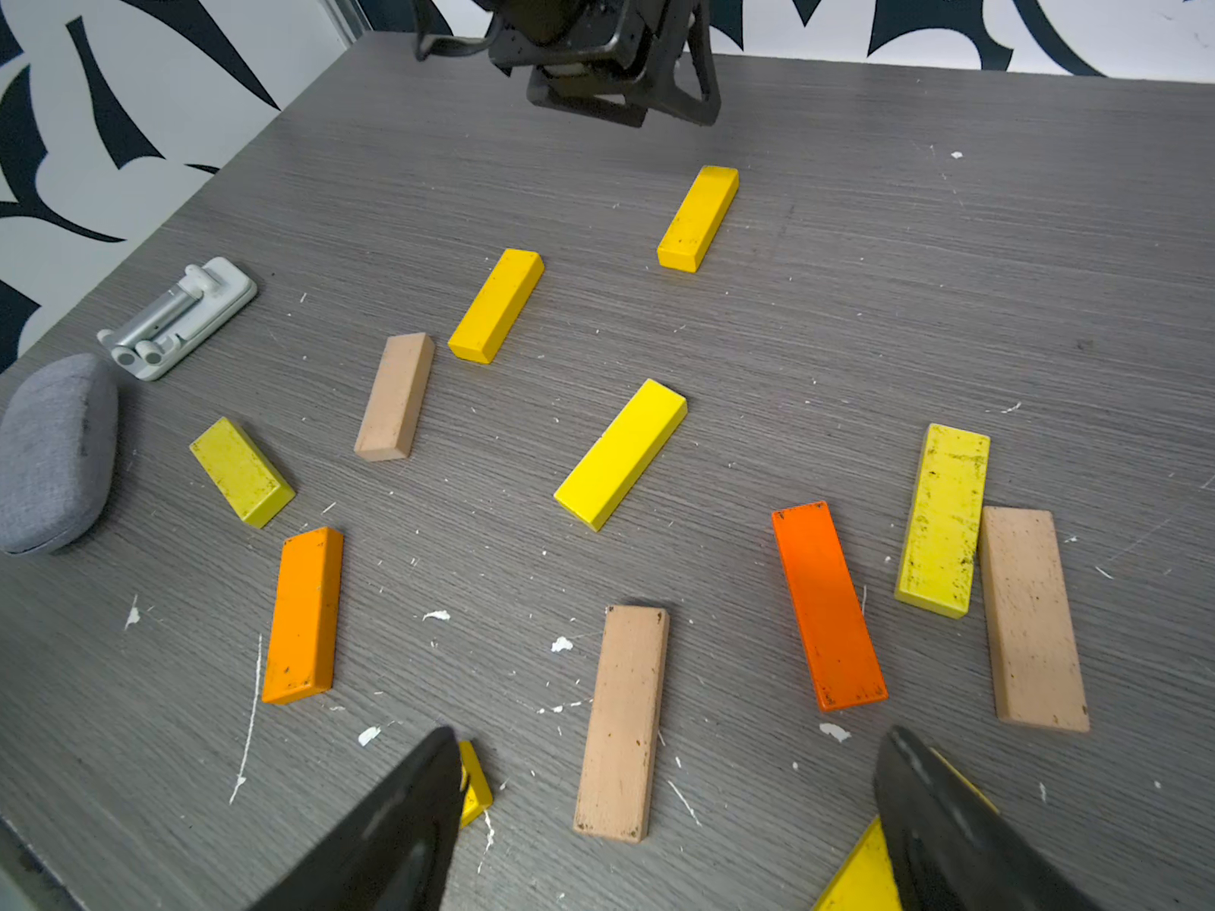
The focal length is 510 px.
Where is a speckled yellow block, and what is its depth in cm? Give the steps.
Pixel: (935, 571)
Endpoints: (930, 610), (957, 430)
Apparent size = sqrt((957 - 930)^2 + (610 - 430)^2) = 182 px
Real size: about 8.8 cm
Depth = focal length * real size / apparent size = 510 * 8.8 / 182 = 24.7 cm
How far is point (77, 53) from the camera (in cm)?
50.5
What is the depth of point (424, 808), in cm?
8.0
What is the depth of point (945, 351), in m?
0.302
